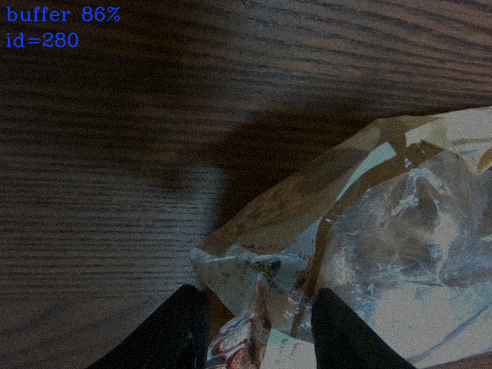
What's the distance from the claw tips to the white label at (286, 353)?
16 millimeters
